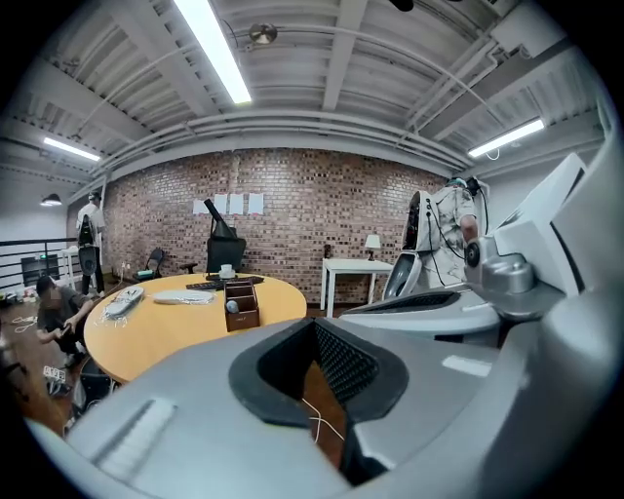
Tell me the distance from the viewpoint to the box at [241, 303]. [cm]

44.3 cm.

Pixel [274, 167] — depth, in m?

It's roughly 1.977 m from the lens.

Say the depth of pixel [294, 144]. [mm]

It's 1968 mm away.

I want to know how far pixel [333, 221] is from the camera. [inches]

It's roughly 82.1 in from the lens.

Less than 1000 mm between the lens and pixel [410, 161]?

no

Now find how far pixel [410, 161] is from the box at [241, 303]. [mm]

Somewhere around 3145 mm.

